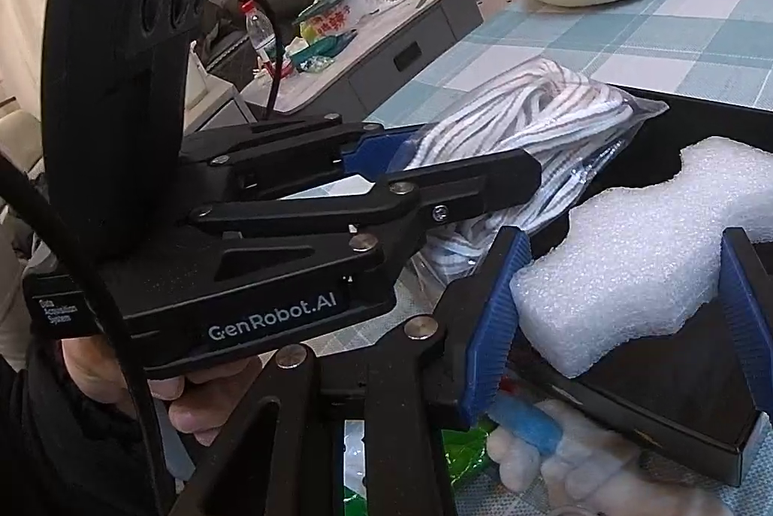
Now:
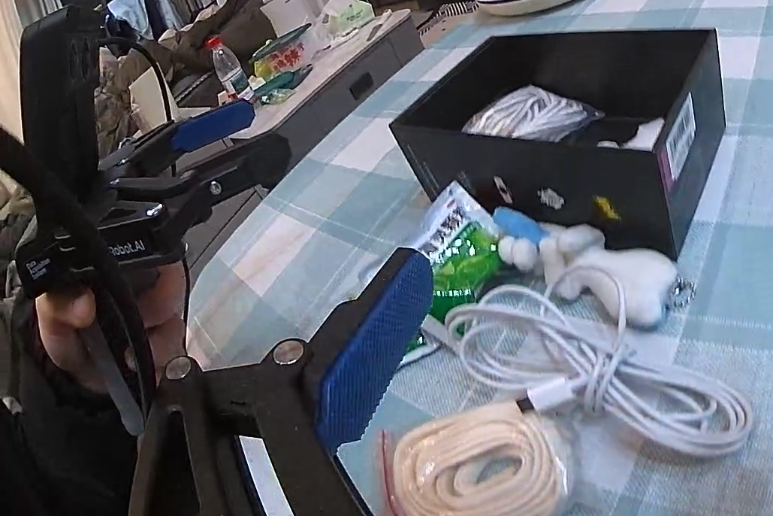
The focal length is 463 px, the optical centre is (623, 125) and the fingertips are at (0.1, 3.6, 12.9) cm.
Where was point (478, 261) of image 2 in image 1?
[465, 451]
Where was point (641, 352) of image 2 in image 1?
out of view
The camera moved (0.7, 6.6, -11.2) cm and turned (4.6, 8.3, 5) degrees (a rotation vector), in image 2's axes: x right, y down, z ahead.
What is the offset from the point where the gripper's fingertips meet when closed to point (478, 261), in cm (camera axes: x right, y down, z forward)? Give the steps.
Match in image 1: (465, 451)
Lens distortion: too large to triangulate
Depth ≈ 22.3 cm
Right of the camera ≈ -7.4 cm
Down from the camera ≈ 7.0 cm
From the fingertips = (right, down, depth) − fingertips = (-7.4, 7.0, 22.3) − (0.1, 3.6, 12.9) = (-7.5, 3.4, 9.4) cm
Would closing now pinch that exact spot? no
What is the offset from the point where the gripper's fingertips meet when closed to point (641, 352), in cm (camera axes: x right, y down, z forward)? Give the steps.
Match in image 1: out of view, so can't triangulate
Depth ≈ 19.2 cm
Right of the camera ≈ 0.8 cm
Down from the camera ≈ 10.2 cm
From the fingertips = (right, down, depth) − fingertips = (0.8, 10.2, 19.2) − (0.1, 3.6, 12.9) = (0.7, 6.6, 6.3) cm
Would closing now pinch that exact spot? no
